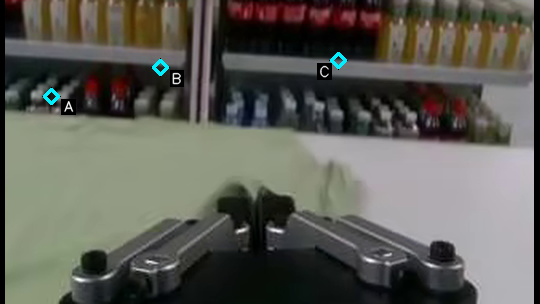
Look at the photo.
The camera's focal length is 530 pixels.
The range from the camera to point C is 1.5 metres.
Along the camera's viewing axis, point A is 1.5 metres out.
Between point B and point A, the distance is 0.3 metres.
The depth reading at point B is 1.6 metres.
